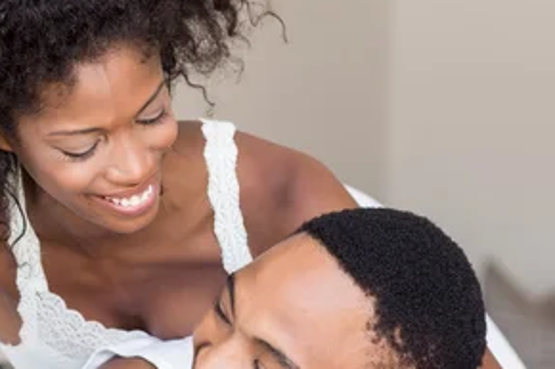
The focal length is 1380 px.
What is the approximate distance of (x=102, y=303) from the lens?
1.58 metres

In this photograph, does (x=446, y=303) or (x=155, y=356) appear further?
(x=155, y=356)

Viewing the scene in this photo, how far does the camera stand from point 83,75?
1.25 metres

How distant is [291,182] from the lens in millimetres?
1511

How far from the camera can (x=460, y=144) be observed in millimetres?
4264

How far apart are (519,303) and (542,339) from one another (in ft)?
0.40

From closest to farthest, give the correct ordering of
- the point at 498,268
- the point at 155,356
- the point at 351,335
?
the point at 351,335
the point at 155,356
the point at 498,268

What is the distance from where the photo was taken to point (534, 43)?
13.5 feet

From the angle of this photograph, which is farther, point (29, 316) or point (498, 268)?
point (498, 268)

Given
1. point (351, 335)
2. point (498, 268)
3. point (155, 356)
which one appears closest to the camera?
point (351, 335)

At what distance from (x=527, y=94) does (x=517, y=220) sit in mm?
376

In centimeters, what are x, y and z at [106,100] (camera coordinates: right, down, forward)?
(-16, -8, 125)

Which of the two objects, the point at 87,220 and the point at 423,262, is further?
the point at 87,220

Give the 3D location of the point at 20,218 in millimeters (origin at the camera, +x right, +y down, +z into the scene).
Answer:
(-276, 37, 1470)

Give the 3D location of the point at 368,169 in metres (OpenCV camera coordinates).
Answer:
(0.28, -0.05, 4.28)

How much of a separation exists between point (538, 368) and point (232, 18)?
248cm

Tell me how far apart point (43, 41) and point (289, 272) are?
312 millimetres

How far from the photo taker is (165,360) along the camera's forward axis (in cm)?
143

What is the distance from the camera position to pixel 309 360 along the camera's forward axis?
1158 millimetres

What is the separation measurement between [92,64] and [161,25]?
3.8 inches

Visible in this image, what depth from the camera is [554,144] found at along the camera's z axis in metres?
4.08

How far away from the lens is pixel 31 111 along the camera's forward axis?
1.28 meters

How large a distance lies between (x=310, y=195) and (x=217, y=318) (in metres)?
0.28
